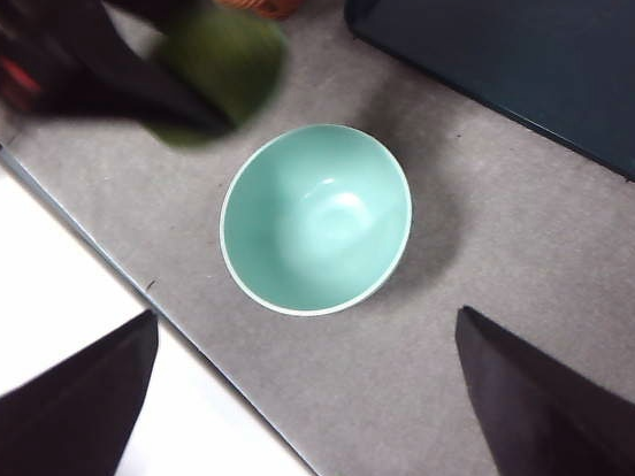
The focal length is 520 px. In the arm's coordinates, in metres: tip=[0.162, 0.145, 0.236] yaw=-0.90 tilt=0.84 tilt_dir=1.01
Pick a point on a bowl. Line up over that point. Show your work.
Bowl: pixel (315, 217)
Where the gripper would land: (430, 387)
Error right in the picture ≈ -0.068 m
Error up in the picture ≈ 0.112 m
Picture right, in the arm's axes = (cos(yaw), sin(yaw)) = (cos(-0.90), sin(-0.90)) = (0.622, -0.783)
Picture up, in the arm's axes = (-sin(yaw), cos(yaw)) = (0.783, 0.622)
Move = error right × picture right + error up × picture up = -0.068 × (0.622, -0.783) + 0.112 × (0.783, 0.622) = (0.045, 0.123) m
Target = tip + move = (0.162, 0.145) + (0.045, 0.123) = (0.207, 0.268) m
Distance to move = √(0.045² + 0.123²) = 0.131 m
Lined up already (within 0.02 m)? 0.131 ≥ 0.02, so no
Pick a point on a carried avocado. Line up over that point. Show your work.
Carried avocado: pixel (217, 71)
Where the gripper would land: (430, 387)
Error right in the picture ≈ -0.045 m
Error up in the picture ≈ 0.098 m
Picture right, in the arm's axes = (cos(yaw), sin(yaw)) = (cos(-0.90), sin(-0.90)) = (0.622, -0.783)
Picture up, in the arm's axes = (-sin(yaw), cos(yaw)) = (0.783, 0.622)
Move = error right × picture right + error up × picture up = -0.045 × (0.622, -0.783) + 0.098 × (0.783, 0.622) = (0.049, 0.096) m
Target = tip + move = (0.162, 0.145) + (0.049, 0.096) = (0.211, 0.241) m
Distance to move = √(0.049² + 0.096²) = 0.108 m
Lined up already (within 0.02 m)? 0.108 ≥ 0.02, so no
